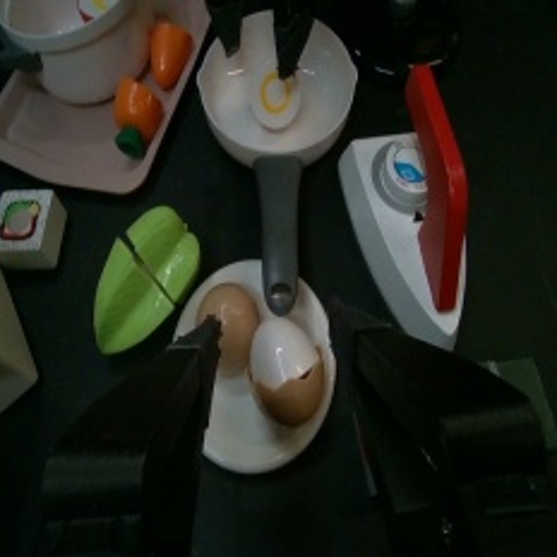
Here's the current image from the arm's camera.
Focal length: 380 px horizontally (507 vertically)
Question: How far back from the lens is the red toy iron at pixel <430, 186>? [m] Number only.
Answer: 0.219

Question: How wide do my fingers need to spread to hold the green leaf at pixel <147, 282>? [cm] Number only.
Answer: 5.0

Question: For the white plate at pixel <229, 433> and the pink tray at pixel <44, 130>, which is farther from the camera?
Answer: pink tray

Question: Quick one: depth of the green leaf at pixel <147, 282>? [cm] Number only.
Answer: 22.3

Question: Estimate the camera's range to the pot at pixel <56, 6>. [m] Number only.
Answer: 0.335

